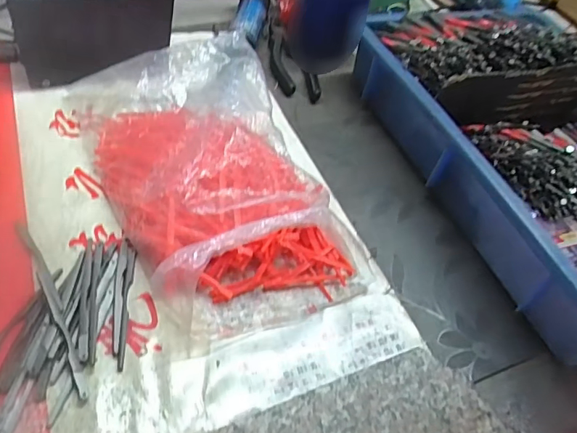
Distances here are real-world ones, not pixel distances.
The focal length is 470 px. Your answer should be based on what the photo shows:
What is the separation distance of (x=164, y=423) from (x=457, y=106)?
0.397m

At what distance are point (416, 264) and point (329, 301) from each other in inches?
3.78

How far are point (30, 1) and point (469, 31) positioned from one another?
463mm

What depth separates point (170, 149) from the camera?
419 millimetres

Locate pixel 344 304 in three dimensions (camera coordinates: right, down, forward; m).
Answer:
(0.046, 0.073, 0.396)

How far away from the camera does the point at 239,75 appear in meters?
0.464

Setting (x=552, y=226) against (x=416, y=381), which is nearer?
(x=416, y=381)

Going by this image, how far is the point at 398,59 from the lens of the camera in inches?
20.35

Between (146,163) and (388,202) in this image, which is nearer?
(146,163)

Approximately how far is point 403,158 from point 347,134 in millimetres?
69

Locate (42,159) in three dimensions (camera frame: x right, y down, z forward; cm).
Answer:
(-23.3, -5.4, 44.3)

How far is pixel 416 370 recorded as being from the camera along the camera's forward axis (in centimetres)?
34.1

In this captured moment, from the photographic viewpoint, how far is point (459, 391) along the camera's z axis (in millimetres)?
335

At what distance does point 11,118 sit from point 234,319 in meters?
0.315

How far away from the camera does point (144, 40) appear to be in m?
0.505

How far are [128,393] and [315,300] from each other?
0.159m

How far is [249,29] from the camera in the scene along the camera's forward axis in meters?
0.585

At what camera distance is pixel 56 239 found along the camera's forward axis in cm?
39.1

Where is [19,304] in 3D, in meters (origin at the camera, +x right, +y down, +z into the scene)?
(-0.201, 0.066, 0.349)

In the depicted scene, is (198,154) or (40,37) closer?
(198,154)

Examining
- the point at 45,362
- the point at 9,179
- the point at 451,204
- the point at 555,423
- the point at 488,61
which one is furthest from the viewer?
the point at 488,61

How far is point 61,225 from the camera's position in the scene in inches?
15.79

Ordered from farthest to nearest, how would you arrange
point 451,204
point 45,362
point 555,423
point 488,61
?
point 488,61 > point 451,204 > point 555,423 > point 45,362
